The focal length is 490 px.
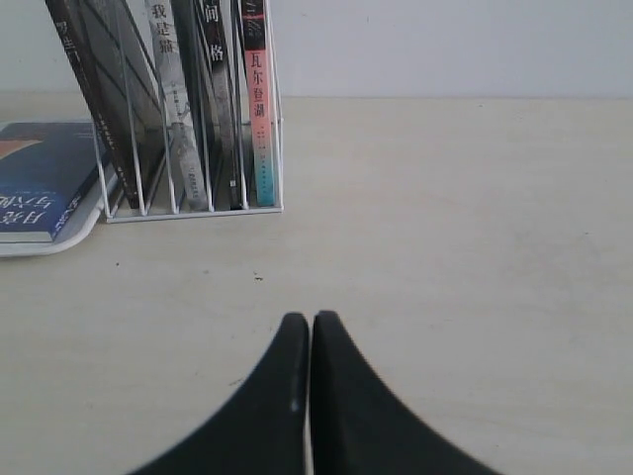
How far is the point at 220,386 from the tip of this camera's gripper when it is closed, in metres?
0.21

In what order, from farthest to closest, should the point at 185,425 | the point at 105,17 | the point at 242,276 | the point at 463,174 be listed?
the point at 463,174
the point at 105,17
the point at 242,276
the point at 185,425

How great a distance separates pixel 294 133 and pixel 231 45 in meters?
0.20

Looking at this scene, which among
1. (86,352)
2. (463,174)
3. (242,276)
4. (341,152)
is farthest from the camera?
(341,152)

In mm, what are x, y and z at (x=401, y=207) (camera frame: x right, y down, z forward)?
(80, -9, 450)

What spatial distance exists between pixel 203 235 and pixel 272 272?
0.08 m

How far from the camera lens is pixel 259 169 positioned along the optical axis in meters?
0.44

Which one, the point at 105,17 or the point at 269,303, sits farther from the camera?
the point at 105,17

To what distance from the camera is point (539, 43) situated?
58.8 centimetres

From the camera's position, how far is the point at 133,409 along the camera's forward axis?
0.976 ft

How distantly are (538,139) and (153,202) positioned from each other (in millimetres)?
415

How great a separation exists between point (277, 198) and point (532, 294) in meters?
0.23

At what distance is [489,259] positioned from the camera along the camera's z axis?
39.0 centimetres

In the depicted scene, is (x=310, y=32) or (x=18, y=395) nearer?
(x=18, y=395)

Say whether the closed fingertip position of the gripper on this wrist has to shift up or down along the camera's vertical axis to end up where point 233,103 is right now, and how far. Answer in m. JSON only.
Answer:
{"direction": "up", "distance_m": 0.128}

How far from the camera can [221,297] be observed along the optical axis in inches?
14.50

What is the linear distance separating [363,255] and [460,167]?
172 millimetres

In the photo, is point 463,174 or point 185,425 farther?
point 463,174

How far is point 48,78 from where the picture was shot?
27.41 inches

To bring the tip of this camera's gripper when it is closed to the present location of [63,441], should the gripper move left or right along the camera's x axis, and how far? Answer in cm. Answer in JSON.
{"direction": "left", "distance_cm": 14.4}

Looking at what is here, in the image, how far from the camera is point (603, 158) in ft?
1.65

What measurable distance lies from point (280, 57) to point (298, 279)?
1.191ft

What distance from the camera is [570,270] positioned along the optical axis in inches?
14.82

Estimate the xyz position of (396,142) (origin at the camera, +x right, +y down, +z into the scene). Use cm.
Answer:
(9.1, -8.4, 54.9)

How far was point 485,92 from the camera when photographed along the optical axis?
633 millimetres

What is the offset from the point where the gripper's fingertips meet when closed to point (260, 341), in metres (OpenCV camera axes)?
(-0.037, 0.053, 0.214)

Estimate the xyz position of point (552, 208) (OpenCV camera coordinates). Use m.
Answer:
(0.213, -0.008, 0.441)
